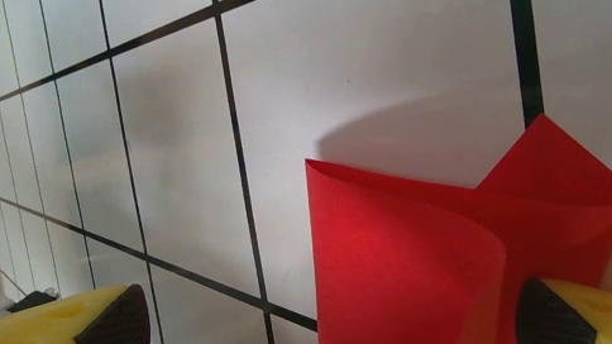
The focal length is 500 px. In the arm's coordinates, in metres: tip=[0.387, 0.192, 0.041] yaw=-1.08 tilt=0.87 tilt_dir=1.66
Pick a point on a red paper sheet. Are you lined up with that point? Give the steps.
Red paper sheet: pixel (421, 263)
Where the gripper would land if lowered vertically: (415, 267)
Offset right in the image ≈ 0.002 m
Offset up in the image ≈ 0.001 m
Image right, in the arm's axes = (cos(yaw), sin(yaw)) = (cos(-1.08), sin(-1.08)) = (0.471, -0.882)
Image up, in the arm's axes = (-sin(yaw), cos(yaw)) = (0.882, 0.471)
Move = offset right × image right + offset up × image up = 0.002 × (0.471, -0.882) + 0.001 × (0.882, 0.471) = (0.002, -0.001) m
New position = tip + move = (0.387, 0.192) + (0.002, -0.001) = (0.389, 0.191) m
Distance to move = √(0.002² + (-0.001)²) = 0.002 m
Lined up (within 0.02 m)? 0.002 < 0.02, so yes
